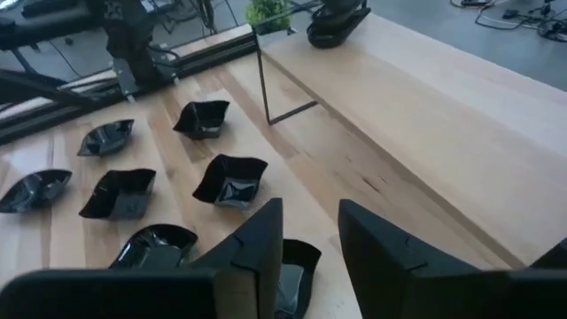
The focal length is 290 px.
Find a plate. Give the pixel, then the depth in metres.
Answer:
[300,267], 0.326 metres

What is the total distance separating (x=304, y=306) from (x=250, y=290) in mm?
287

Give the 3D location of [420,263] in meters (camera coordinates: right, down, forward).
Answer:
(0.029, 0.021, 0.061)

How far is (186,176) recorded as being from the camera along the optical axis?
465 millimetres

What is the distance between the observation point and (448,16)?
102.58 inches

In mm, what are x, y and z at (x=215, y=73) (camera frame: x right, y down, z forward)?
(-159, -210, 685)

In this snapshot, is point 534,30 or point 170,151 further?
point 534,30

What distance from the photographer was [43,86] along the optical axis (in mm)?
579

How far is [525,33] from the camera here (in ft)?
7.392

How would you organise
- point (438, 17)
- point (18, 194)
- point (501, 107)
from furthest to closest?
point (438, 17)
point (18, 194)
point (501, 107)

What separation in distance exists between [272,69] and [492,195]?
1.789 ft

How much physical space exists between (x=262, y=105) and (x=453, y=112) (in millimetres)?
367

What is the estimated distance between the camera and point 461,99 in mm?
297

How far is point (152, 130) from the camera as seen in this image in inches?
21.92

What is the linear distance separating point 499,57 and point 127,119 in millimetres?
2507

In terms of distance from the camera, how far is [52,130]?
1.930ft

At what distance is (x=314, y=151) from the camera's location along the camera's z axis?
1.561 ft

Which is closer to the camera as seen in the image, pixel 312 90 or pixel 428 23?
pixel 312 90
